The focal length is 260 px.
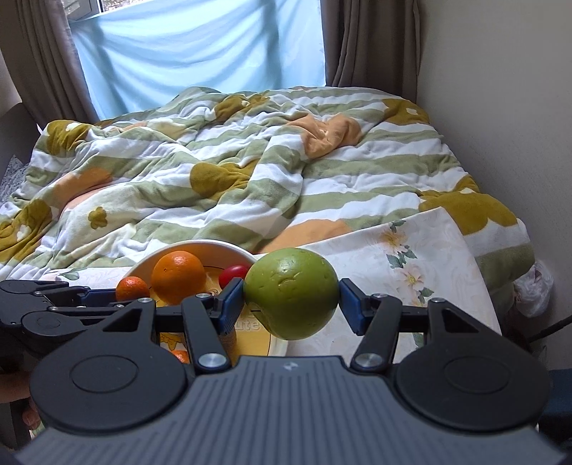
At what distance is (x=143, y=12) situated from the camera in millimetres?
866

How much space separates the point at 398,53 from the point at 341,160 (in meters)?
0.78

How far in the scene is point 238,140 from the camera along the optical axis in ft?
2.69

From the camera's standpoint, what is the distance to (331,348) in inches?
8.99

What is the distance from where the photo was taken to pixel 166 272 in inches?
9.19

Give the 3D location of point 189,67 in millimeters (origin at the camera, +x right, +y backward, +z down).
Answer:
(-514, -1148, -788)

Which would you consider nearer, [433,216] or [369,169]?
[433,216]

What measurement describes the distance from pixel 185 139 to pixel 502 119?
3.465ft

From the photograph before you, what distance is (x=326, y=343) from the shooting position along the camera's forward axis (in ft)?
0.76

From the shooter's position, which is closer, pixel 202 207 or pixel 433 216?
pixel 433 216

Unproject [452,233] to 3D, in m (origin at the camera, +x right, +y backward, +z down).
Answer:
(0.203, -0.287, 0.017)

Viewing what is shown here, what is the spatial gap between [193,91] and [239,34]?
0.38 m

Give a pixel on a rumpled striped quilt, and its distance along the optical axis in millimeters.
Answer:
(250, 185), 559 millimeters

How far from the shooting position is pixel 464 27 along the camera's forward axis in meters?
0.58

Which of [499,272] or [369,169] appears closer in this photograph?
[499,272]

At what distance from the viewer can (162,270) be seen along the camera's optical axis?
236 mm

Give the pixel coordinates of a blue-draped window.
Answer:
[200, 54]

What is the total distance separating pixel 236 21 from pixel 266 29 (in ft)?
0.52

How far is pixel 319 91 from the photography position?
1.03m
